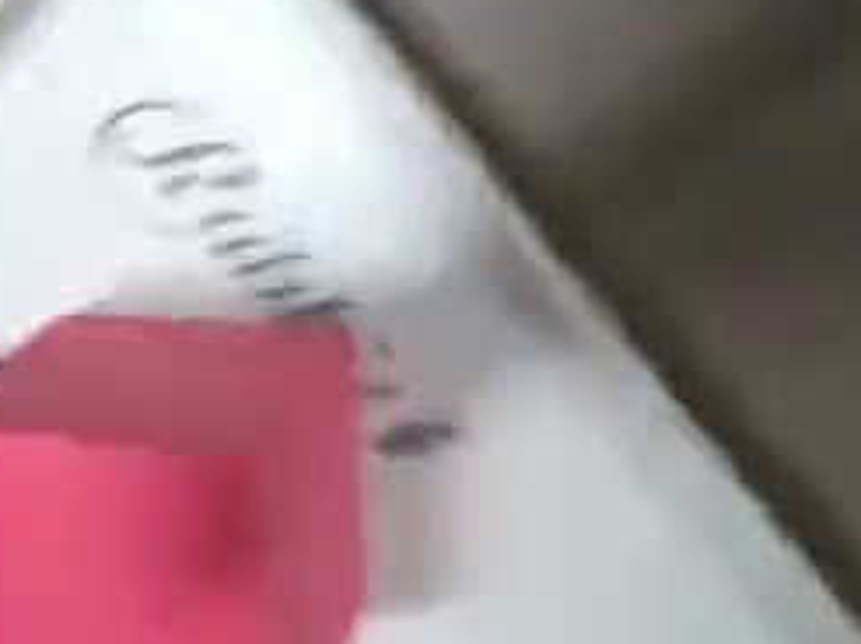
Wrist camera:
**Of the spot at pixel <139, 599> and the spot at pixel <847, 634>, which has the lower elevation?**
The spot at pixel <847, 634>

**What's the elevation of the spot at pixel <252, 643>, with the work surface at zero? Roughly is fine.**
0.06 m

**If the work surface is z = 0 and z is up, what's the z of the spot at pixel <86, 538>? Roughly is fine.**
0.06 m

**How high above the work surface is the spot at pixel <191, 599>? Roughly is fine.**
0.06 m

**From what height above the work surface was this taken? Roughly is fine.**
0.23 m

